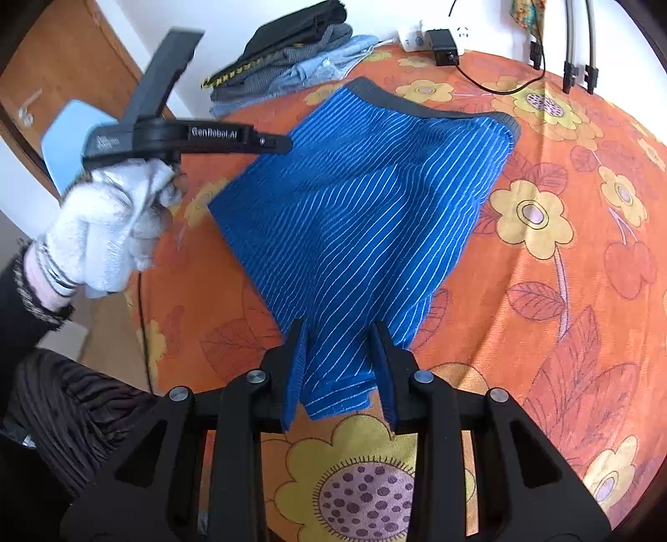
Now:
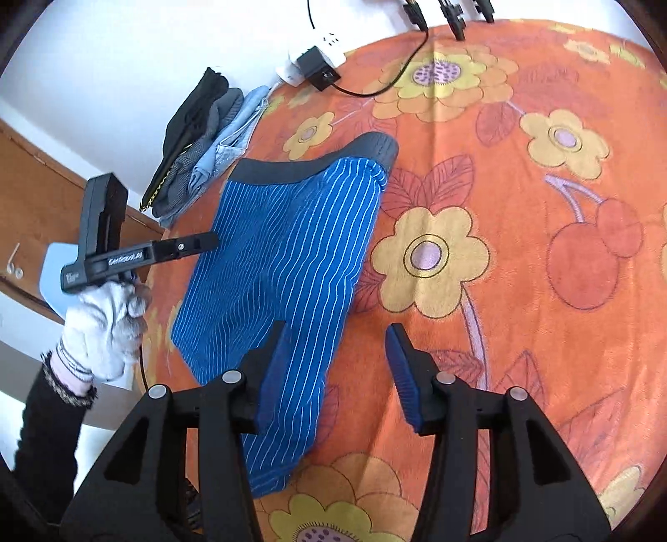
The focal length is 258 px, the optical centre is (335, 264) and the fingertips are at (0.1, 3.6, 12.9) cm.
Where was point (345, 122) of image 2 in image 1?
[465, 98]
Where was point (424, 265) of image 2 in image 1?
[532, 219]
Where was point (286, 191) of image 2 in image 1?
[407, 120]
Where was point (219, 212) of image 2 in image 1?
[321, 110]
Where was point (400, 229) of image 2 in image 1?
[514, 189]
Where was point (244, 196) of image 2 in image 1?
[353, 107]
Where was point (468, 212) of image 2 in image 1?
[561, 202]
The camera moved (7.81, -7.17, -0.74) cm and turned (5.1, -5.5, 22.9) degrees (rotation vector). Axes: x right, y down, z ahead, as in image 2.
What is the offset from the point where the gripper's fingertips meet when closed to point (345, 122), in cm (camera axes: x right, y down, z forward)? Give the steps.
In image 1: (465, 98)
Lens distortion: too large to triangulate
Estimated depth ≈ 23.6 cm
Right of the camera ≈ 1.0 cm
Down from the camera ≈ -14.5 cm
Offset = (right, down, depth) − fingertips = (1.0, -14.5, 23.6) − (0.1, 3.6, 12.9) = (0.9, -18.1, 10.7) cm
Between the fingers? no
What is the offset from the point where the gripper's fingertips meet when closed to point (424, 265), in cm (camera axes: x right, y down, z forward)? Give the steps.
In image 1: (532, 219)
Lens distortion: too large to triangulate
Estimated depth ≈ 13.6 cm
Right of the camera ≈ 4.9 cm
Down from the camera ≈ 0.1 cm
Offset = (right, down, depth) − fingertips = (4.9, 0.1, 13.6) − (0.1, 3.6, 12.9) = (4.8, -3.5, 0.7) cm
Between the fingers? no
